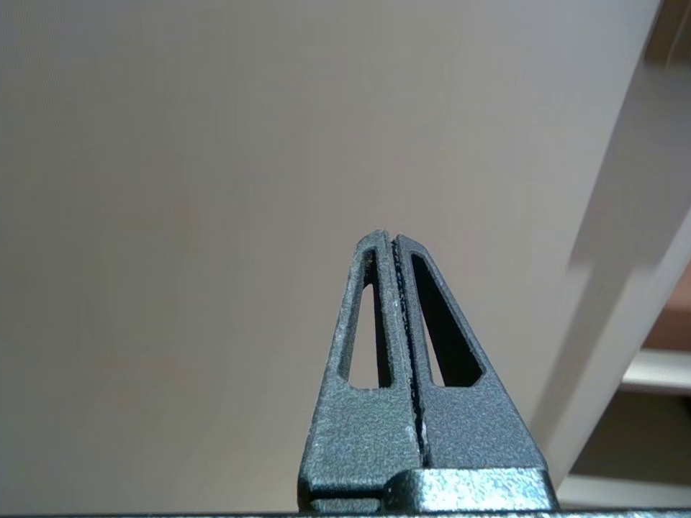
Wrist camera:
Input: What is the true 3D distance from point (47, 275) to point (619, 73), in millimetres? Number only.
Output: 532
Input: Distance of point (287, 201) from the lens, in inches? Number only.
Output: 15.8
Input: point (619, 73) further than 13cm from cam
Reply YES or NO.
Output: YES
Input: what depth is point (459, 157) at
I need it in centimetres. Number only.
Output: 36.2
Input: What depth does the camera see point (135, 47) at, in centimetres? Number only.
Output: 33.4
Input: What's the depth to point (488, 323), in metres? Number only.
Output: 0.469
